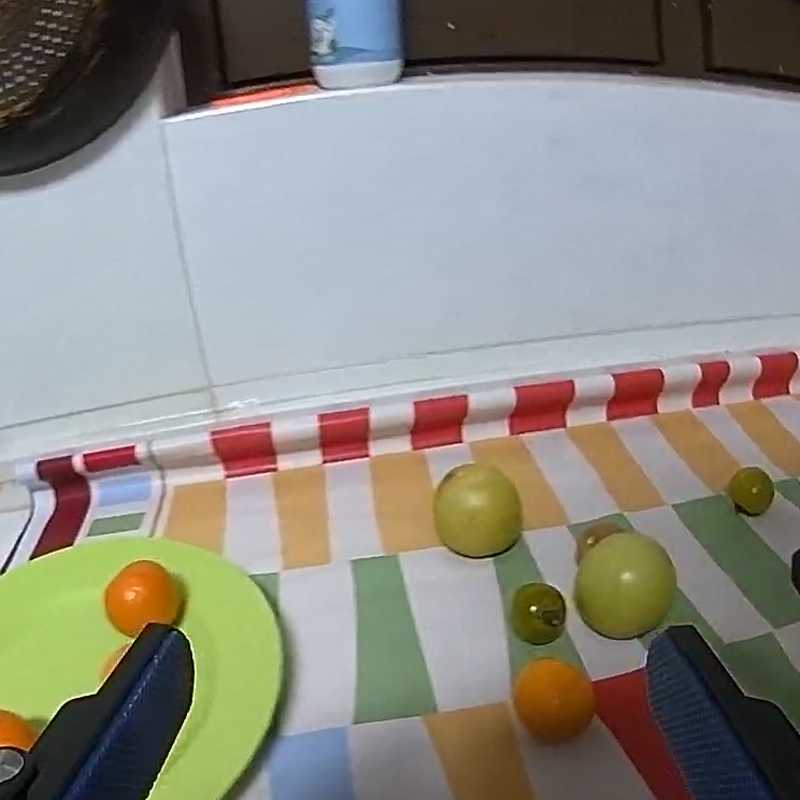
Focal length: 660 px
For a two-finger grasp, how wide is the large yellow-green fruit near 477,506? In cm, please. Tell me briefly. Answer: The physical width of the large yellow-green fruit near 477,506 comes out to 4.6 centimeters.
camera to the orange near 548,697 distance pls
In cm, please. Tell me briefly. Answer: The distance between the lens and the orange near 548,697 is 24.5 centimeters.
